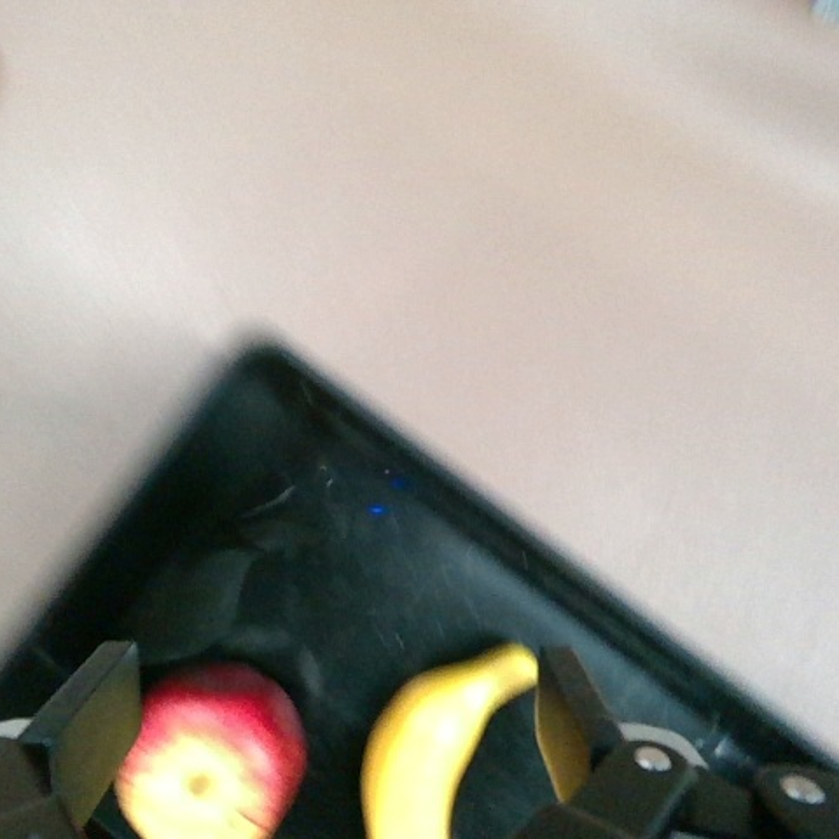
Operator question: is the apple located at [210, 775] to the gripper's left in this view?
yes
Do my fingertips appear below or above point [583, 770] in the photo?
above
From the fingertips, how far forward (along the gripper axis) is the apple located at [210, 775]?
around 0.082 m
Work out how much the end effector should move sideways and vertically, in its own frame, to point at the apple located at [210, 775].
left: 0.054 m, down: 0.076 m
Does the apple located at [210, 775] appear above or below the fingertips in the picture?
below
